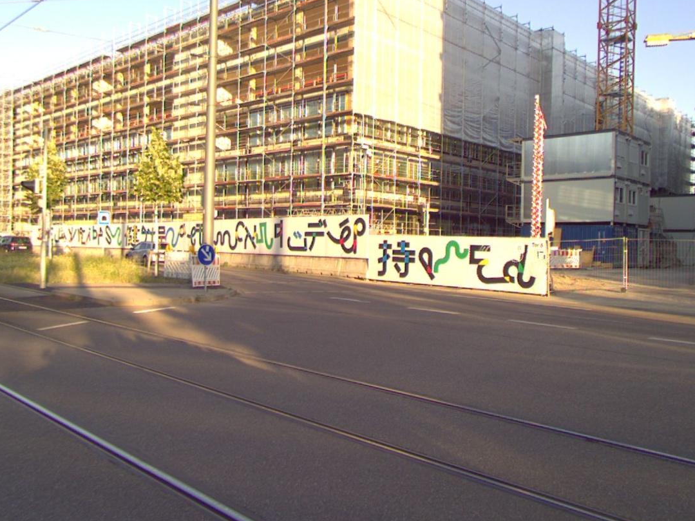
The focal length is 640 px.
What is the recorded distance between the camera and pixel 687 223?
5466 cm

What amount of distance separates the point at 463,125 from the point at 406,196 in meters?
7.91

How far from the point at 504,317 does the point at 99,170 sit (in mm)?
59115

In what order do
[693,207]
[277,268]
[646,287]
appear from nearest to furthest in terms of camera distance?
[646,287] < [277,268] < [693,207]

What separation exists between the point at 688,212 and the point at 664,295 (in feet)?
116

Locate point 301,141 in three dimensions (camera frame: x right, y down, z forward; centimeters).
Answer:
(-352, -868, 4810)

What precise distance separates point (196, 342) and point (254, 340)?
0.88 metres

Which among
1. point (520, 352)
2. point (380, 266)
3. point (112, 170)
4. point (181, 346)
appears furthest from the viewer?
point (112, 170)

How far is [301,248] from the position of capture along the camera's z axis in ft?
112

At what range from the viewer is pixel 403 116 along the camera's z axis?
46396 millimetres

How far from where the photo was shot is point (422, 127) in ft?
164

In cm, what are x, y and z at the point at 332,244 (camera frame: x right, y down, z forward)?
(-78, -79, 3216)

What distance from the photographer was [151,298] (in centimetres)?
1416

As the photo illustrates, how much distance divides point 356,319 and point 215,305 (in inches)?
137

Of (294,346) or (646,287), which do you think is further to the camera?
(646,287)

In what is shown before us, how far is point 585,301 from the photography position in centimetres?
2137

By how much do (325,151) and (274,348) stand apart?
38.6 metres

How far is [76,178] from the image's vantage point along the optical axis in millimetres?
72107

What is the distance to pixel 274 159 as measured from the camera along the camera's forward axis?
4976cm

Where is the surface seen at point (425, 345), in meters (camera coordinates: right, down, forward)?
(1.13, 1.21, 9.64)

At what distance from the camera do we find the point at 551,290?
24213mm

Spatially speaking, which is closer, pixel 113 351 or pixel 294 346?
pixel 113 351
